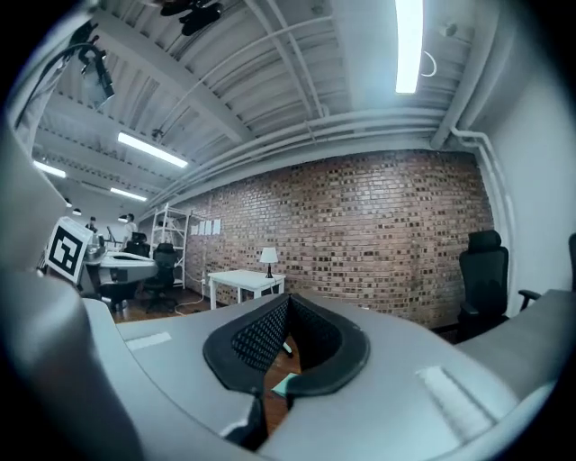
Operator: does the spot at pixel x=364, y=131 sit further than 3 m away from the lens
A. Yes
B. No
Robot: B. No
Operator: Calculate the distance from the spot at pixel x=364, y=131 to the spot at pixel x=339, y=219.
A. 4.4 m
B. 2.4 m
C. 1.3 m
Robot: C. 1.3 m
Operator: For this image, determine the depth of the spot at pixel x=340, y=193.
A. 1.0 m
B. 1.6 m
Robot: B. 1.6 m
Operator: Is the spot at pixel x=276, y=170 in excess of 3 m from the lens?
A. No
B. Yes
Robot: A. No
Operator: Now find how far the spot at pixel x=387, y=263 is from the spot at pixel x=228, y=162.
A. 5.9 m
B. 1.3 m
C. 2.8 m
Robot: C. 2.8 m
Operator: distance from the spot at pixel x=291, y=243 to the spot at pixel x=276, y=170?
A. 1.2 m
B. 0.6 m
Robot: A. 1.2 m
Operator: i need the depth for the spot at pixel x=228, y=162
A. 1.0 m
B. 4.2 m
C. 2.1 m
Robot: C. 2.1 m
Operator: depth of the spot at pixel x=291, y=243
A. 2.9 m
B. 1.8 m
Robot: B. 1.8 m
